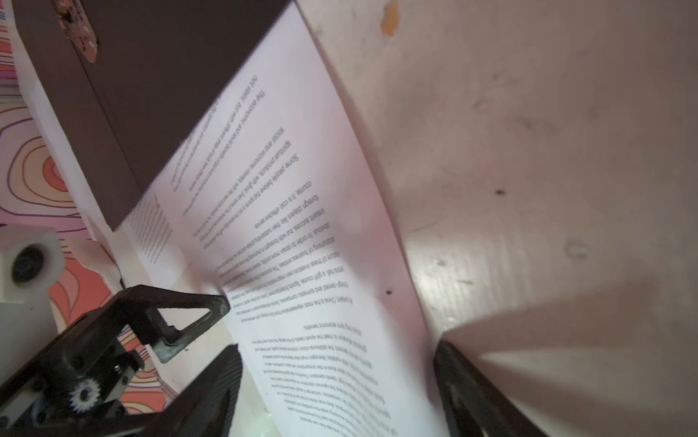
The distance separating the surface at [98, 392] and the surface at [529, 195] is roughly 268 millimetres.
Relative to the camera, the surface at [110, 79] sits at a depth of 203 millimetres.
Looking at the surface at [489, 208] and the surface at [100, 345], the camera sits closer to the surface at [489, 208].
